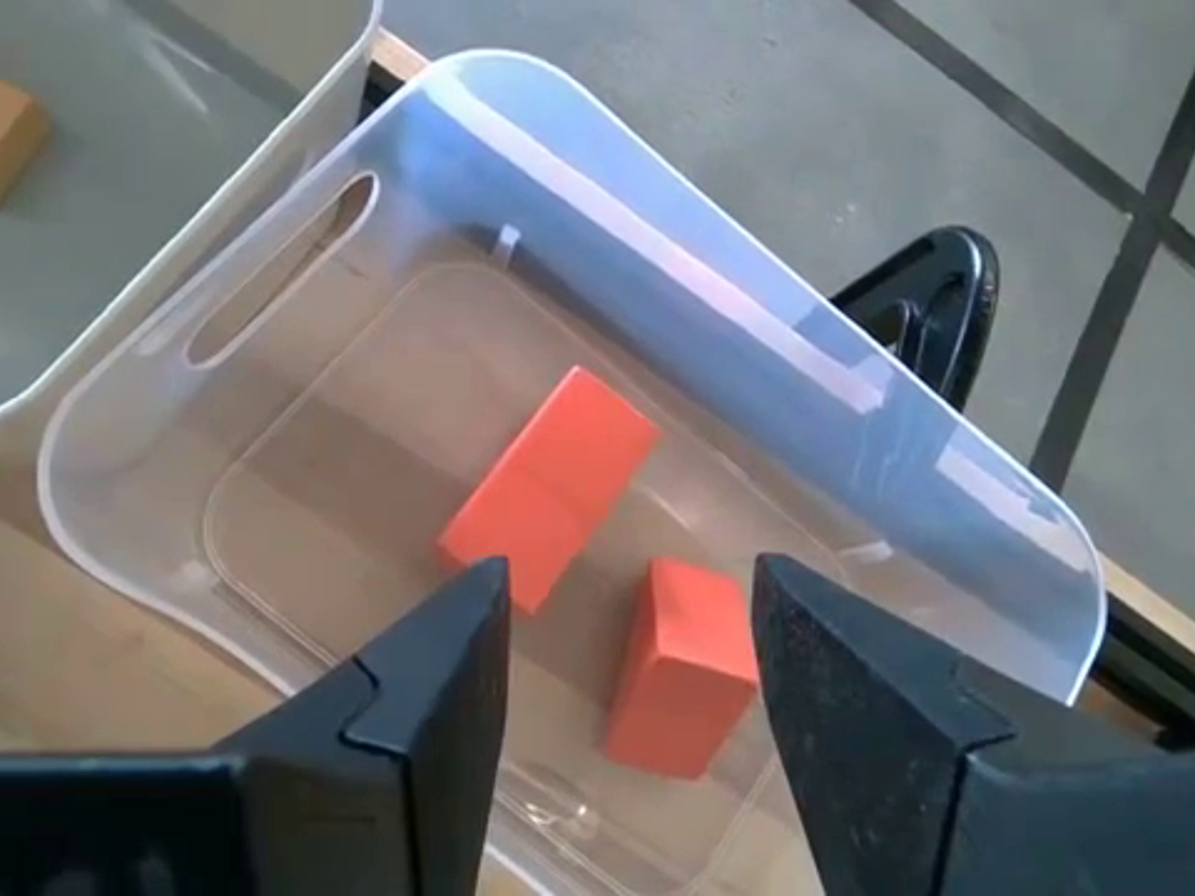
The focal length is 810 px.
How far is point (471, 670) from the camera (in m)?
0.077
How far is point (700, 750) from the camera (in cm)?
21.5
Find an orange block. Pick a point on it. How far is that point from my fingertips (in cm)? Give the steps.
Where the fingertips would meet: at (642, 588), depth ~ 10.9 cm
Orange block: at (688, 680), depth ~ 20.5 cm
Ahead = object depth - fingertip depth = 20.5 - 10.9 = 9.6 cm
Right of the fingertips ~ 2.1 cm
Down from the fingertips ~ 4.0 cm
Straight-line distance = sqrt(ahead**2 + right**2 + down**2) = sqrt(9.6**2 + 2.1**2 + 4.0**2) = 10.6 cm
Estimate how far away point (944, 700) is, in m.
0.066
